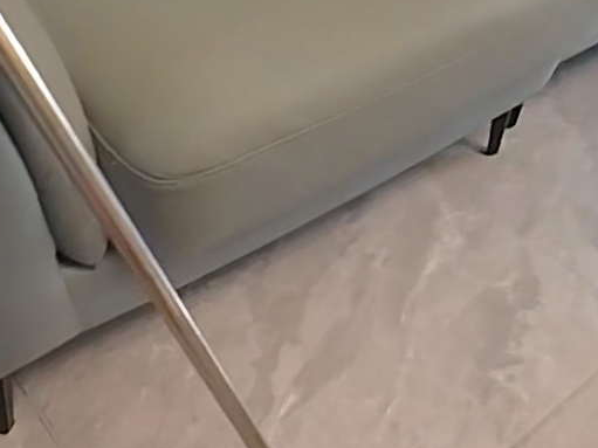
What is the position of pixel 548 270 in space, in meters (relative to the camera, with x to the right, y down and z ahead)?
(0.370, 0.074, 1.115)

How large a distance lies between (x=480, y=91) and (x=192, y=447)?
0.601 m

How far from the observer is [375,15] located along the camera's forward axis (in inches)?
31.24

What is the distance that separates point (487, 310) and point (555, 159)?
0.406 metres

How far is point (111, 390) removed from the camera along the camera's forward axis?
32.62 inches

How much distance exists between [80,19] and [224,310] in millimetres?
455

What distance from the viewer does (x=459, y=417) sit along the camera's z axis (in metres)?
0.906

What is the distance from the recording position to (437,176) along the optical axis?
1.237 m

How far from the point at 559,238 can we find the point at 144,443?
75.2 centimetres

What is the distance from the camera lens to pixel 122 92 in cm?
61.6

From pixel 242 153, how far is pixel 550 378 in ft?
1.912

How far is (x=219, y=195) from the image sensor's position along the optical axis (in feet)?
2.054

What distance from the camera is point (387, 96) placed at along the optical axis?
0.733 m

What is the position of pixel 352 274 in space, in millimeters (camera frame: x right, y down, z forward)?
(73, 76, 1029)

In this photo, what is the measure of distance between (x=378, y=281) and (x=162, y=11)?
517mm

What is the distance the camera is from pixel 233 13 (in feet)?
2.460

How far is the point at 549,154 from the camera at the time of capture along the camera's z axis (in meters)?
1.302

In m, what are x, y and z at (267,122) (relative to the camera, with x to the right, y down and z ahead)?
(-0.035, -0.098, 0.646)
